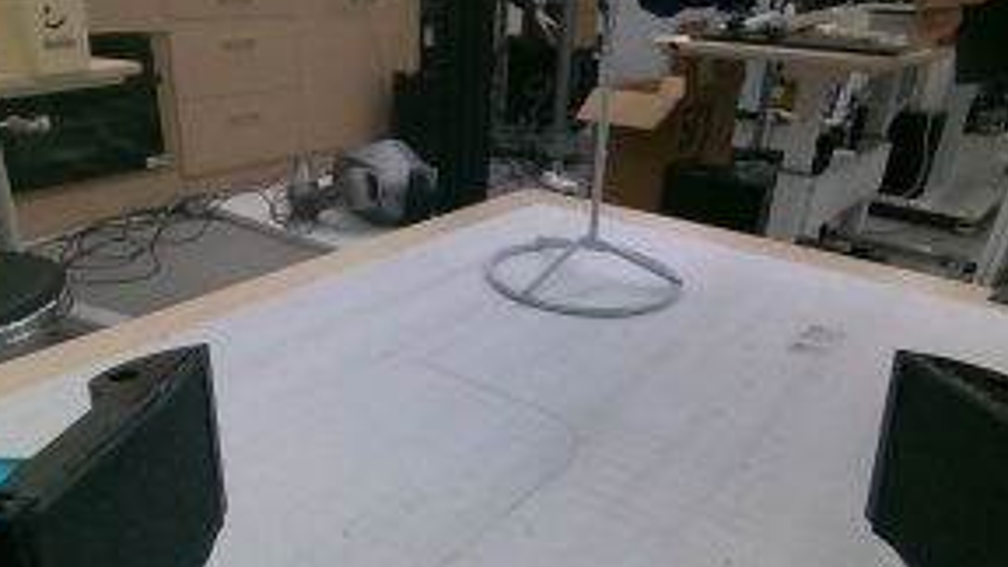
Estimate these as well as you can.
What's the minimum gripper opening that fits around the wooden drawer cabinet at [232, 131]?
25.4 centimeters
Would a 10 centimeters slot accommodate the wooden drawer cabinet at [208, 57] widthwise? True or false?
false
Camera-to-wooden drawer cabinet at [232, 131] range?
283.9 centimeters
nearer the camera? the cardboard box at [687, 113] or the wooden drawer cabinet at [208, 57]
the cardboard box
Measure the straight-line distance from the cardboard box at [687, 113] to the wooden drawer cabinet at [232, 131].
164.8 centimeters
